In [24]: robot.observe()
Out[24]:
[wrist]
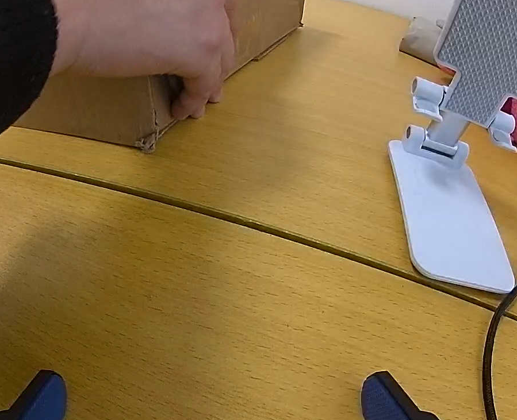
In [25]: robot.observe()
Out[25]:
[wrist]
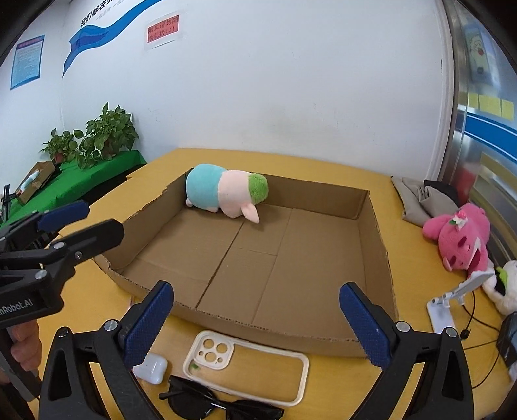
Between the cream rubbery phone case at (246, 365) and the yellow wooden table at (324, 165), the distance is 30.6 inches.
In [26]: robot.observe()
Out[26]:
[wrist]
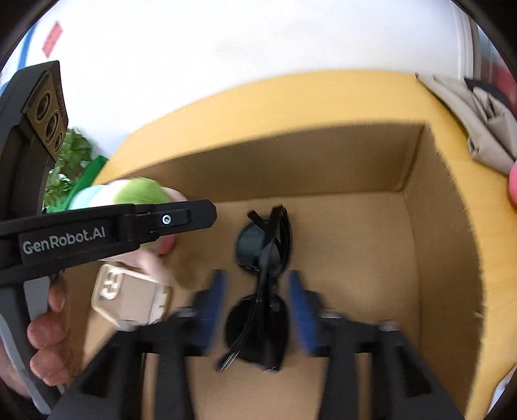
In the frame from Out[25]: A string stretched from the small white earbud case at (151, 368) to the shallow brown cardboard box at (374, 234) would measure 15.7 inches.
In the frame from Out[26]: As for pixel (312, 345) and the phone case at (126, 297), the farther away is the phone case at (126, 297).
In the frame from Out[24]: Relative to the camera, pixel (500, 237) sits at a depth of 6.9 inches.
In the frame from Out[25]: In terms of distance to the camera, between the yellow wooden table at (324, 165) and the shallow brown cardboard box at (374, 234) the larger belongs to the yellow wooden table.
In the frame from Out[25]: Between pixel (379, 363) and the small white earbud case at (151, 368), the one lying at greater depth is the small white earbud case at (151, 368).
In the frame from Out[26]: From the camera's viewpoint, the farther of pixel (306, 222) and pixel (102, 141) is pixel (102, 141).
